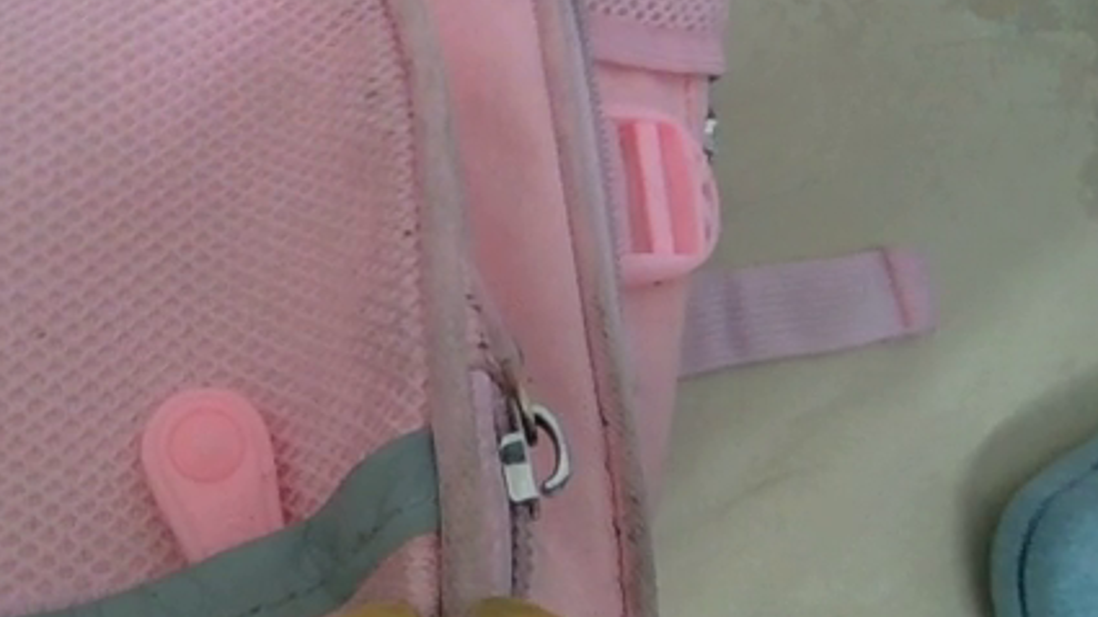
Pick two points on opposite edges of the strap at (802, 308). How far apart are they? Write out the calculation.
Physical size ≈ 2.5 cm
Endpoints: (796, 265), (810, 354)
Apparent size = √((810 − 796)² + (354 − 265)²) = 90 px
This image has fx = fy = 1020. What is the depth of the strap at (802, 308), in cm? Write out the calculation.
Depth = focal length × physical size ÷ apparent size = 1020 × 2.5 ÷ 90 = 28.3 cm
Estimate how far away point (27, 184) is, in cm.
12.8
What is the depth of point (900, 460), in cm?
29.6
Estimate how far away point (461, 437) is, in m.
0.106
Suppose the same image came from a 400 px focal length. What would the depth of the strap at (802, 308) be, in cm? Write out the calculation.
Depth = focal length × physical size ÷ apparent size = 400 × 2.5 ÷ 90 = 11.1 cm
